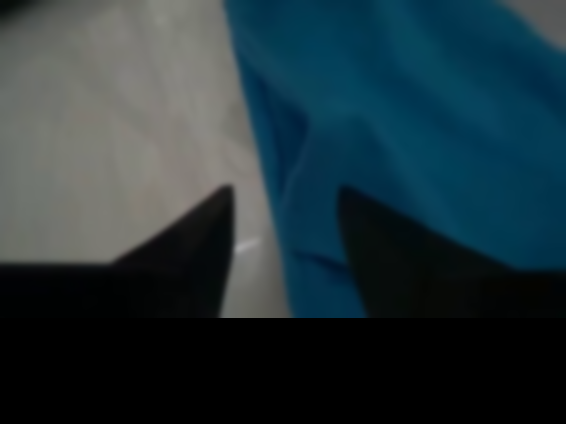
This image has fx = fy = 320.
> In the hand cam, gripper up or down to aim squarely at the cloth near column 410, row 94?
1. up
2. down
1.
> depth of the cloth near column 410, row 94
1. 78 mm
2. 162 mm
2.
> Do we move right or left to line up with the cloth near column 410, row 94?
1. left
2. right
2.
